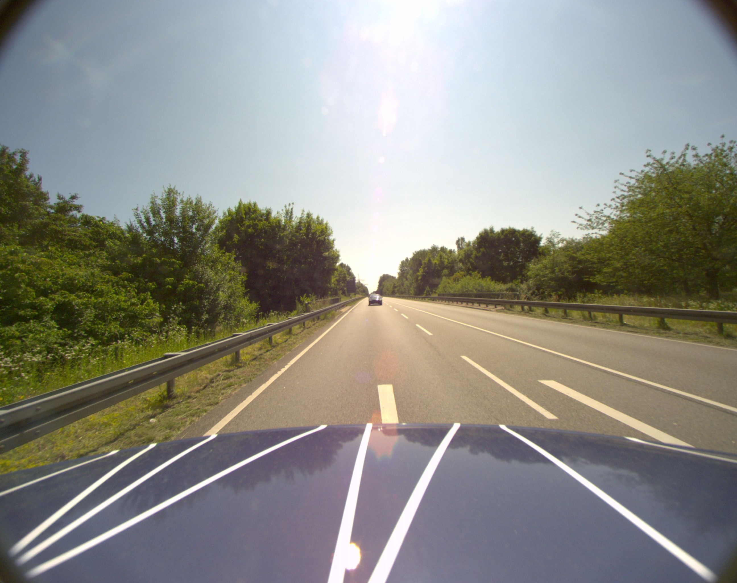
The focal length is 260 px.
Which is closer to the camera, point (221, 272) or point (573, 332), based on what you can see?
point (573, 332)

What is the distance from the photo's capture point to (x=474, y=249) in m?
47.1

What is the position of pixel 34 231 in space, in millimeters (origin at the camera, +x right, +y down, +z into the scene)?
(-14422, -2704, 11122)

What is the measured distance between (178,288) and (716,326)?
621 inches

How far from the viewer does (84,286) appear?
21.2 ft

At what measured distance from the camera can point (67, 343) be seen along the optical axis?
568cm

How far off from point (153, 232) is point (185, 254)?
3.81ft

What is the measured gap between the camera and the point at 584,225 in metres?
16.8

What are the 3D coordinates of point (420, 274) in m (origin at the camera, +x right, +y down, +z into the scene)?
(11.75, -4.59, 60.56)

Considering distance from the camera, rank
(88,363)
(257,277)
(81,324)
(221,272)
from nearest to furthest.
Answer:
1. (88,363)
2. (81,324)
3. (221,272)
4. (257,277)

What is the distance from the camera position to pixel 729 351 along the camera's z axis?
20.1ft

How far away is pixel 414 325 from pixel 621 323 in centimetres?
767

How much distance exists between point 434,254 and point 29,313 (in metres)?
66.6

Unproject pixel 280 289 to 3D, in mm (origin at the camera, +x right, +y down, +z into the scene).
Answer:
(-11026, -553, 31769)

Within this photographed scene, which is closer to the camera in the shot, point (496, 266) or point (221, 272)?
point (221, 272)

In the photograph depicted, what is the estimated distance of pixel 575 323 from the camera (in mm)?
10900

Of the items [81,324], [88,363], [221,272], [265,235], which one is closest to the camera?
[88,363]

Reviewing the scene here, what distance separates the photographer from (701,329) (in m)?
8.63

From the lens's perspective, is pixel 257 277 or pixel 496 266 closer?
pixel 257 277

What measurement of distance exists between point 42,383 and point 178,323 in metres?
3.89

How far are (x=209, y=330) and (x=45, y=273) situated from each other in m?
4.32

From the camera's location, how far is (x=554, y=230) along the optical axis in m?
18.8

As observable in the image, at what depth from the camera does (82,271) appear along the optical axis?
7146 millimetres
